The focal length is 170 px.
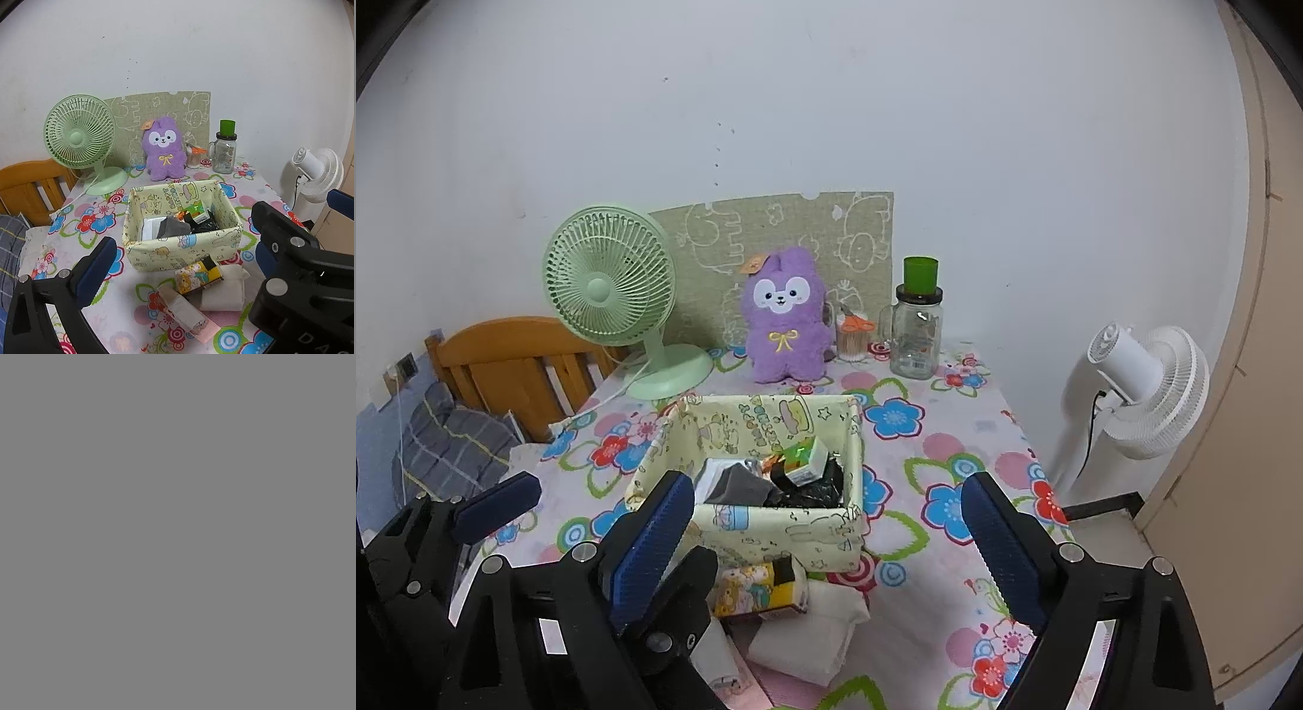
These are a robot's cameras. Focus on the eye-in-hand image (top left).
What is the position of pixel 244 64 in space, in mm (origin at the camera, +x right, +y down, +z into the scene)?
(259, -454, 519)

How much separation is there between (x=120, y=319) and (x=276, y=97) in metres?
0.899

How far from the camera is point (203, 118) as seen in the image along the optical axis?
62.4cm

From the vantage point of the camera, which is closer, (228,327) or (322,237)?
(228,327)

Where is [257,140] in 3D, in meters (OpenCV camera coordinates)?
(0.367, -0.171, 0.692)

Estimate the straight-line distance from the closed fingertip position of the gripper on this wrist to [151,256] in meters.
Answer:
0.153

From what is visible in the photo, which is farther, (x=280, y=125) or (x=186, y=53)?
(x=280, y=125)

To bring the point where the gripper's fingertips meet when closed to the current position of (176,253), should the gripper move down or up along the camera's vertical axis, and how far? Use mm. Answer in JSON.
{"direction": "down", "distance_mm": 74}

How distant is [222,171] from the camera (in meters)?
0.589

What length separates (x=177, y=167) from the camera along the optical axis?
55.8 centimetres

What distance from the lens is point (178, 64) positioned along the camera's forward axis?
508 mm

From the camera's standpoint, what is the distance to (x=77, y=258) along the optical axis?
0.987 ft

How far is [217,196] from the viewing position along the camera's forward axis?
36.0 cm

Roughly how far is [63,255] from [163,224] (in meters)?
0.265

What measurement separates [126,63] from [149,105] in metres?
0.189

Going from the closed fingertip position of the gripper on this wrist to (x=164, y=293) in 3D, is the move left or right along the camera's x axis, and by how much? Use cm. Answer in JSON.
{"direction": "left", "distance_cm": 3.0}

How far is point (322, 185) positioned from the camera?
544 millimetres

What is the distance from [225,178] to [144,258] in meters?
0.406

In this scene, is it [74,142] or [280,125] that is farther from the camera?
[280,125]

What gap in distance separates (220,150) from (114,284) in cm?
50.0

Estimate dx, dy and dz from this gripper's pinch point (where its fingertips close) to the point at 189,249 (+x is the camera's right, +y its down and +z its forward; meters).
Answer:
(0.014, 0.068, 0.119)

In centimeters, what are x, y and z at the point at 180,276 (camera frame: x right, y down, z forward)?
(0.5, 16.9, 24.9)

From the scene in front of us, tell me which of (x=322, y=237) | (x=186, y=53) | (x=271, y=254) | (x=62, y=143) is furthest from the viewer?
(x=322, y=237)

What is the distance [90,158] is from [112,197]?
0.145 meters

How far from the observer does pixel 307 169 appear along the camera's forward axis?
1.942ft

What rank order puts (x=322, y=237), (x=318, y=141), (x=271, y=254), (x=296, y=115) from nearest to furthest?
(x=271, y=254)
(x=296, y=115)
(x=318, y=141)
(x=322, y=237)

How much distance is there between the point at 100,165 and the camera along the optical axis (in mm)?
534
